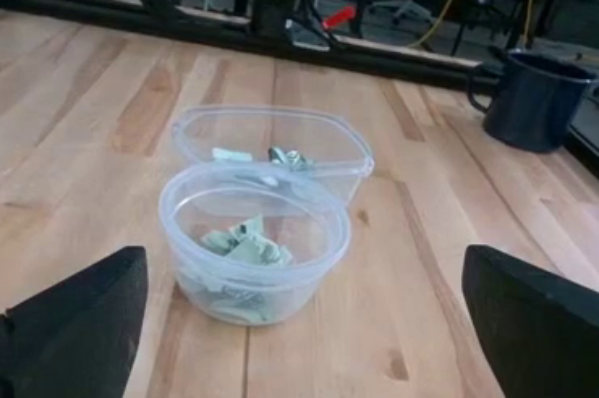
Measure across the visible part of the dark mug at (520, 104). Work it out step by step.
True size: about 11.2 cm
Endpoints: (502, 141), (544, 57)
Size in pixels = sqrt((544 - 502)^2 + (141 - 57)^2) = 94 px
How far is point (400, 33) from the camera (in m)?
3.396
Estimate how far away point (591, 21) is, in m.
3.801
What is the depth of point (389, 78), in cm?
72.2
